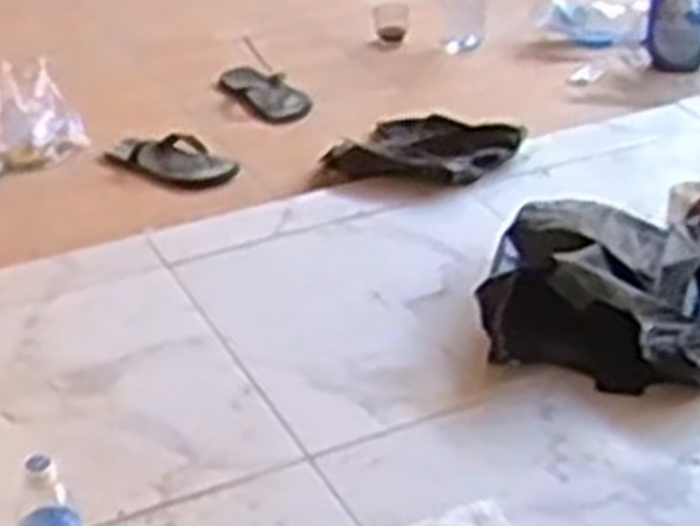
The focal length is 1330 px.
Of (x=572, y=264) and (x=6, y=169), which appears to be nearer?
(x=572, y=264)

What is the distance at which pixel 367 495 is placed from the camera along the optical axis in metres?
1.466

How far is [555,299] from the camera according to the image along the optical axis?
1.611m

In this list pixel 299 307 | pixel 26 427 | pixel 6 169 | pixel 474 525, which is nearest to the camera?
pixel 474 525

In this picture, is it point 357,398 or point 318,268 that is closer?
point 357,398

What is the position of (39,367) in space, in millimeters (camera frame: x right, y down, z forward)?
(-394, 132, 1699)

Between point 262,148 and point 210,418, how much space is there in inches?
32.75

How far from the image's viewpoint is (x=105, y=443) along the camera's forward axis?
1538 mm

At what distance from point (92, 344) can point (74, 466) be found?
10.70 inches

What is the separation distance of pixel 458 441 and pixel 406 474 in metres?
0.088

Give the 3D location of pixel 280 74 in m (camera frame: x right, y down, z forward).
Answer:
(-0.136, -0.365, 2.560)

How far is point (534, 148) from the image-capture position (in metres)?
2.220

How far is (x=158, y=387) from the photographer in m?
1.635

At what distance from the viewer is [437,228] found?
198.1 cm

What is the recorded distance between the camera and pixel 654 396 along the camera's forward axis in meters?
1.602

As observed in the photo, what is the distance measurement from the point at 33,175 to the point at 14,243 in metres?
0.195

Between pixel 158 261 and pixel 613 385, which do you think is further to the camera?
pixel 158 261

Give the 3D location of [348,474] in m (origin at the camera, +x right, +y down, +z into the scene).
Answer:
(-0.002, 0.235, 1.504)

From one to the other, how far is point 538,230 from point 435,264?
21.1 cm

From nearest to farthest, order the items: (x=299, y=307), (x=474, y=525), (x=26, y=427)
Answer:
(x=474, y=525), (x=26, y=427), (x=299, y=307)

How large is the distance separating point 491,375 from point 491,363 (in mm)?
14

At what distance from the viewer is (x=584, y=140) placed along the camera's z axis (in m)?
2.251

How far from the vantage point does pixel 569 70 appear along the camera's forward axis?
258.3 centimetres
